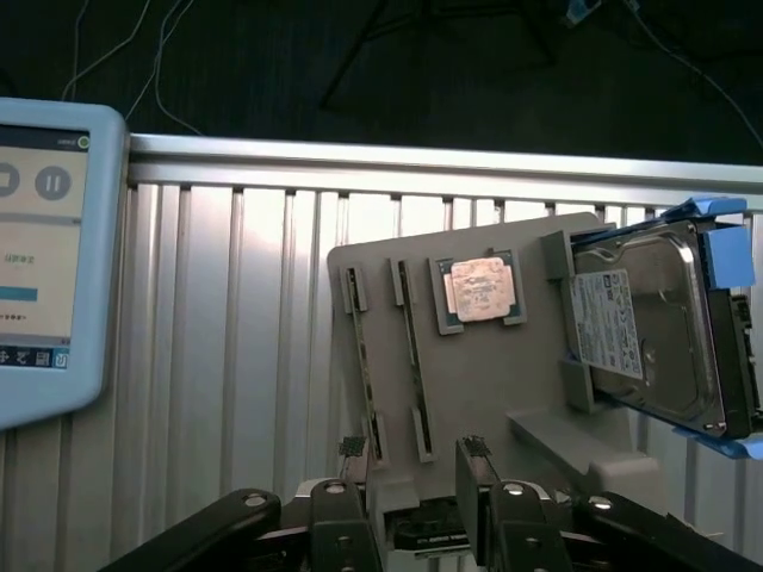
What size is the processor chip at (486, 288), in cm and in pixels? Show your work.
Actual span ≈ 4.5 cm
Opposite edges: (452, 293), (513, 285)
Apparent span = √((513 - 452)² + (293 - 285)²) = 62 px
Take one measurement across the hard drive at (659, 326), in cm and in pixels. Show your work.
Actual span ≈ 10.1 cm
Opposite edges: (648, 227), (670, 422)
Apparent span = √((670 - 648)² + (422 - 227)²) = 196 px
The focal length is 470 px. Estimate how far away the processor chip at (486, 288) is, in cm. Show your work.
Depth = focal length · actual span / apparent span = 470 · 4.5 / 62 = 34.1 cm
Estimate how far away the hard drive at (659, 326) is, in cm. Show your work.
Depth = focal length · actual span / apparent span = 470 · 10.1 / 196 = 24.2 cm
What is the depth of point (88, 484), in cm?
34.4
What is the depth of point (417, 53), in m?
1.203
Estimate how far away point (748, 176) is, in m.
0.368
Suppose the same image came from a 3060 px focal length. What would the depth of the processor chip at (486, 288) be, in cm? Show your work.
Depth = focal length · actual span / apparent span = 3060 · 4.5 / 62 = 222.1 cm
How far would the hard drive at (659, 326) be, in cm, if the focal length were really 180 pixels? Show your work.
Depth = focal length · actual span / apparent span = 180 · 10.1 / 196 = 9.3 cm
